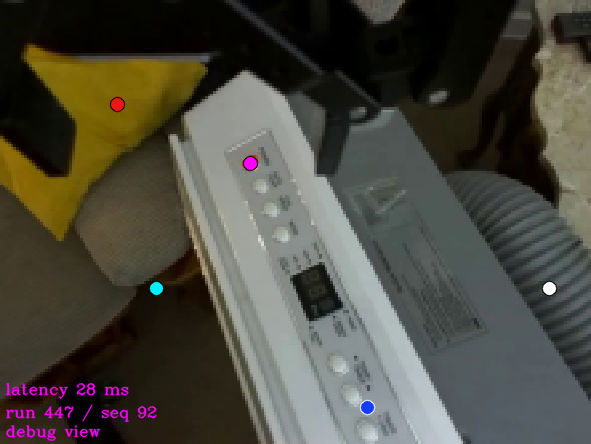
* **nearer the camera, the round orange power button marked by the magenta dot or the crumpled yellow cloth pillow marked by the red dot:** round orange power button
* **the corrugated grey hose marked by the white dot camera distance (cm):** 53.6
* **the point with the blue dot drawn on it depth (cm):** 32.1
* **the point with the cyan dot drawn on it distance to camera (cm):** 116.8
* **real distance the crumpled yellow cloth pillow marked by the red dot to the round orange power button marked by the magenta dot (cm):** 45.3
